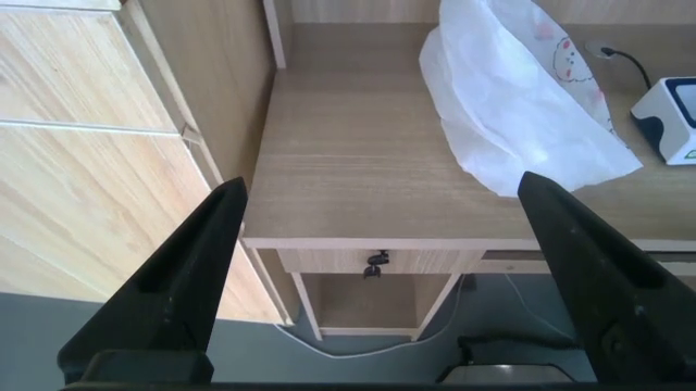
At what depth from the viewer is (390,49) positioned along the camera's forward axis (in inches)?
24.91

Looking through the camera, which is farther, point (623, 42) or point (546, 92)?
point (623, 42)

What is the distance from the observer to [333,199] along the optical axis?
0.460 m

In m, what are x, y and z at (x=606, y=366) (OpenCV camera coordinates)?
(0.062, 0.038, 0.086)

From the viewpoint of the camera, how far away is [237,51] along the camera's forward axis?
471mm

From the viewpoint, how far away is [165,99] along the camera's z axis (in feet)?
1.121

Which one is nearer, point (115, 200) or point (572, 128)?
point (572, 128)

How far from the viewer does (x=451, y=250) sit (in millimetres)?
482

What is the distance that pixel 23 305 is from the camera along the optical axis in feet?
3.761

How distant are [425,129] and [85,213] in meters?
0.519

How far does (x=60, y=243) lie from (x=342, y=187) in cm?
54.9

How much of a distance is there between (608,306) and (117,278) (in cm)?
91.5

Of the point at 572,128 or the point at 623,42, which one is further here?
the point at 623,42

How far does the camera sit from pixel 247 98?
1.710ft

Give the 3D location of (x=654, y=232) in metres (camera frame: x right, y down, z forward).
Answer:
(0.377, 0.033, 0.438)

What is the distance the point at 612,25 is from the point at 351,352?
0.957m

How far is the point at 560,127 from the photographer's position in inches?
16.47

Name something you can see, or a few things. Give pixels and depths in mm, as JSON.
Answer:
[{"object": "bag", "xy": [522, 98], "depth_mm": 421}, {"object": "keyed drawer", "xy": [375, 260], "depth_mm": 466}]
